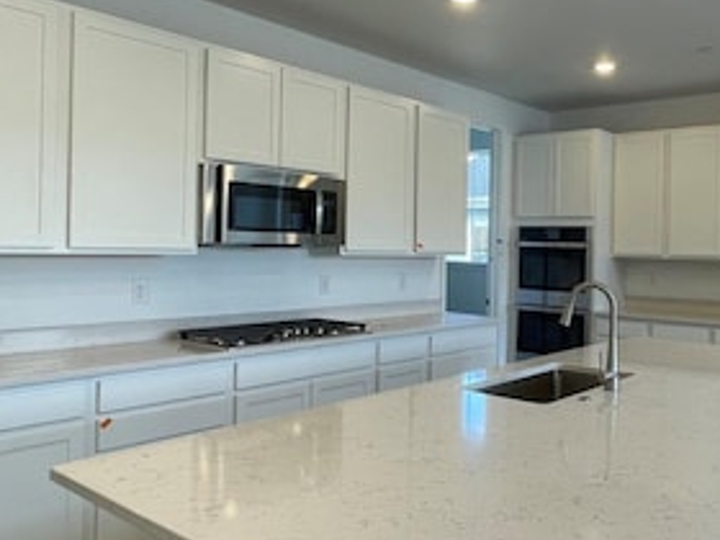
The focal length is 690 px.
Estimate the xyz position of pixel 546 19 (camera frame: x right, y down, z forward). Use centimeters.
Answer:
(103, -137, 360)

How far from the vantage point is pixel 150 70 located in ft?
10.7

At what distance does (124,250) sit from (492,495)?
2.34 m

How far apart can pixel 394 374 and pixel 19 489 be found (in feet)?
6.17

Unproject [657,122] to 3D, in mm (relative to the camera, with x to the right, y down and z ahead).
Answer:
(2474, -1227, 5311)

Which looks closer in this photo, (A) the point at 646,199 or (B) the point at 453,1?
(B) the point at 453,1

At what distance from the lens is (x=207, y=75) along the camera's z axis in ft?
11.3

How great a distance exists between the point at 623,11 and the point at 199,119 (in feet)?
7.15

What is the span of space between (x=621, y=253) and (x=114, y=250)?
367cm

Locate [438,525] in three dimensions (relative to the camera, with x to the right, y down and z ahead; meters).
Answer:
(0.15, 0.44, 1.19)

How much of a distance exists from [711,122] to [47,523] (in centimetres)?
487

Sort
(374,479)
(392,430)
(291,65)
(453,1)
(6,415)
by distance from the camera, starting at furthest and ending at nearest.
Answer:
1. (291,65)
2. (453,1)
3. (6,415)
4. (392,430)
5. (374,479)

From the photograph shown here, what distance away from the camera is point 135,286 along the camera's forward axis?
3.66 meters

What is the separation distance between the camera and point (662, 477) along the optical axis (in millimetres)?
1357

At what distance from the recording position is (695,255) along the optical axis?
4.78m

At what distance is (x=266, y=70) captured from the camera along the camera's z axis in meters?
3.64

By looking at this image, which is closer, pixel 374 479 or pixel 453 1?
pixel 374 479

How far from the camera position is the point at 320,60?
4381 millimetres

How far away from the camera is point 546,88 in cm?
523

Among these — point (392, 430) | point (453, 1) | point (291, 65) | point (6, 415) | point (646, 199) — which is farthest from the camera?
point (646, 199)

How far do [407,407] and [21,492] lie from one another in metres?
1.56

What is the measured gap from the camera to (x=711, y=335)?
175 inches

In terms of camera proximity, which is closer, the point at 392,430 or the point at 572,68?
the point at 392,430
